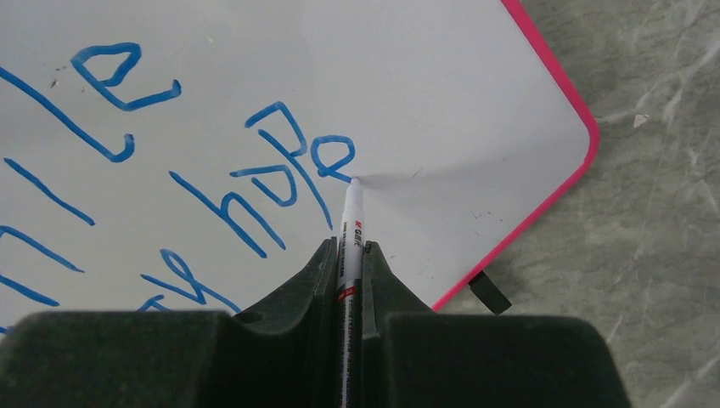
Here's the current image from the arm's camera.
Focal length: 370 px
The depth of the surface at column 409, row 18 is 15.3 centimeters.
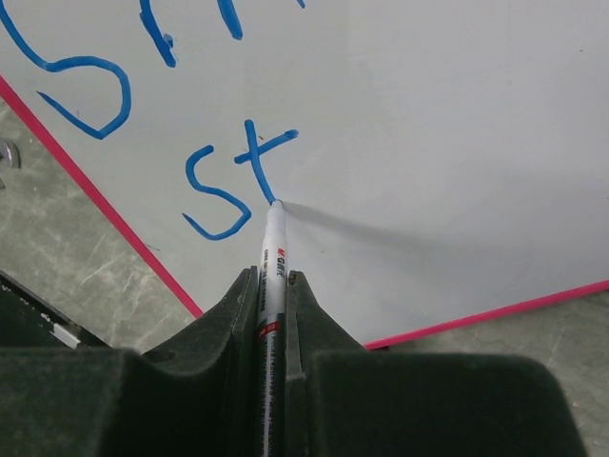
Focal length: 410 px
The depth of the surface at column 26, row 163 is 35.9 centimeters.
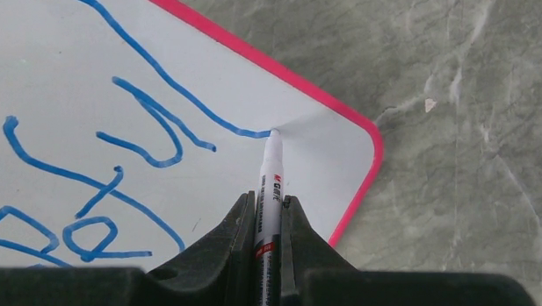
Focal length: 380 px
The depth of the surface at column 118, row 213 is 18.2 centimeters.
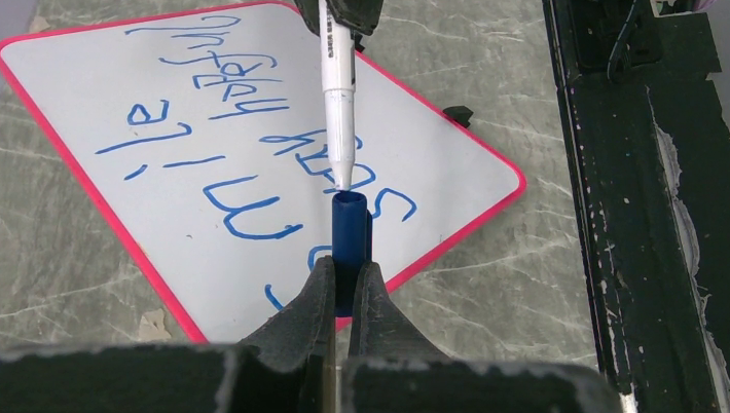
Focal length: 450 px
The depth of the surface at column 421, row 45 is 47.2 centimeters.
